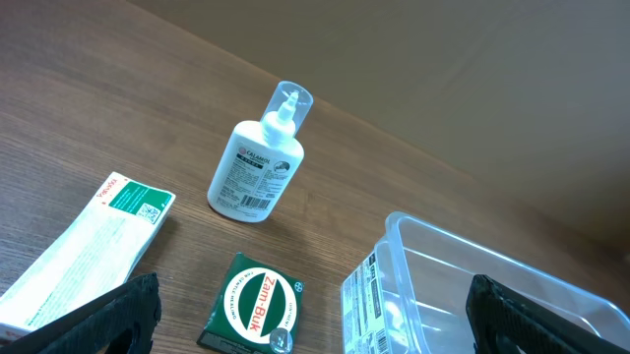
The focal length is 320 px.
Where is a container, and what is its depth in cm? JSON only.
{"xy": [406, 288], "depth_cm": 21.4}
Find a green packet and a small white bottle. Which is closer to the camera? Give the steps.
Green packet: at (259, 299), depth: about 23.4 cm
Small white bottle: at (263, 155), depth: about 25.9 cm
Depths: 23.4 < 25.9
Closer: green packet
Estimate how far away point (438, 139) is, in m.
0.666
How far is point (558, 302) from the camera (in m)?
0.339
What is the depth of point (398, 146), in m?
0.637
